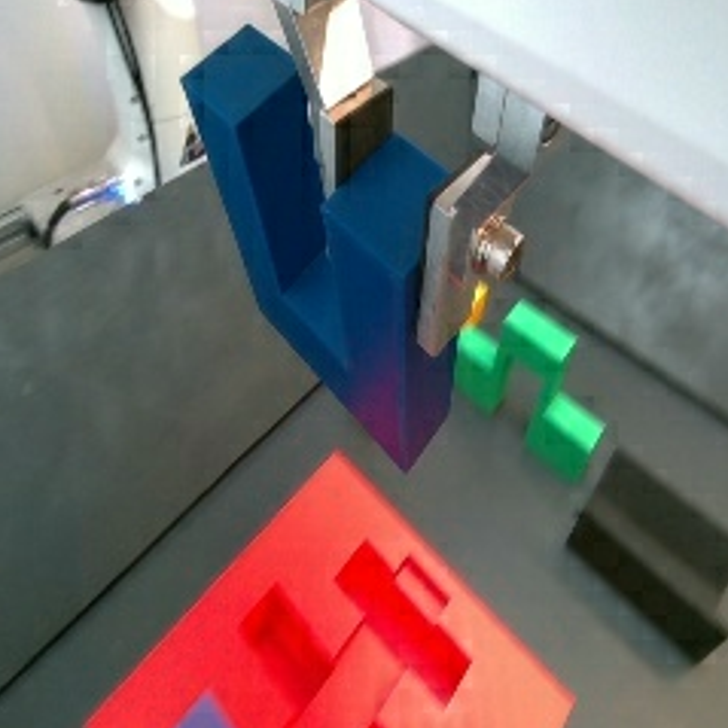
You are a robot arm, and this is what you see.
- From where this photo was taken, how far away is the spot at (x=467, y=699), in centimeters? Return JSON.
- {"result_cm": 31.8}
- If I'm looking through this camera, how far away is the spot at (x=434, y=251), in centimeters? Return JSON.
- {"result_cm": 12.3}
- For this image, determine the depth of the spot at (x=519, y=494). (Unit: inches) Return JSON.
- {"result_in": 18.4}
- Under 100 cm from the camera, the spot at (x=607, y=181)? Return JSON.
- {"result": true}
